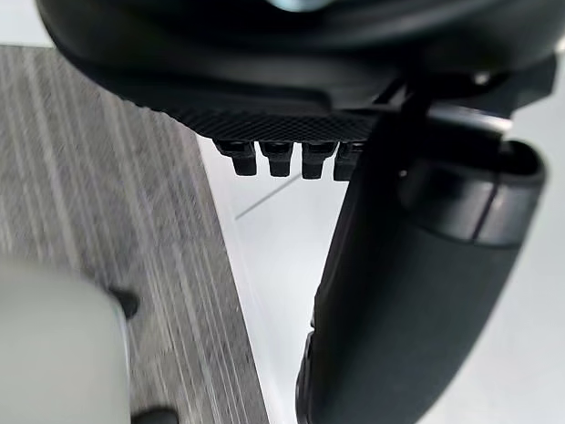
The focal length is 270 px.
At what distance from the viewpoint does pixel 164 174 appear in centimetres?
61.5

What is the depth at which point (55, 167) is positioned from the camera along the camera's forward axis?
53.6 centimetres

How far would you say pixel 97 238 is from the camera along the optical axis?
54.1cm

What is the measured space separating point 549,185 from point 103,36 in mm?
237

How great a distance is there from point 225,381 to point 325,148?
0.614 meters

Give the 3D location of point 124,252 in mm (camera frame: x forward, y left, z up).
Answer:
(554, 311, -80)

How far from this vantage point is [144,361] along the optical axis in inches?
20.61

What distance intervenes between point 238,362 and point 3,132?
0.631 m

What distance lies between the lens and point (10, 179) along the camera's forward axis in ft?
1.655

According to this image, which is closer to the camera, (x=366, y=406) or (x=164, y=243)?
(x=366, y=406)

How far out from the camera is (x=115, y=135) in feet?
1.924

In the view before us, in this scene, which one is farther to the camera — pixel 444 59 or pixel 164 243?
pixel 164 243

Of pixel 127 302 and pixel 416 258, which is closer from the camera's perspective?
pixel 416 258

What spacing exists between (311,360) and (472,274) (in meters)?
0.040

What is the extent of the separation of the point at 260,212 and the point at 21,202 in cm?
43.3

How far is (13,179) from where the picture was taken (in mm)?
506

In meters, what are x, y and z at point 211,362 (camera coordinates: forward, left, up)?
(0.573, 0.148, -0.319)

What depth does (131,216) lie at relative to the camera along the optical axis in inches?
22.55

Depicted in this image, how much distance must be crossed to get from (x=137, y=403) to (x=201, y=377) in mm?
118

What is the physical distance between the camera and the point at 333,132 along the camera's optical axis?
75 millimetres

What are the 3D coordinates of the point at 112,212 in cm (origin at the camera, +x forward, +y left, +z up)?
(56.0, 33.6, -0.2)
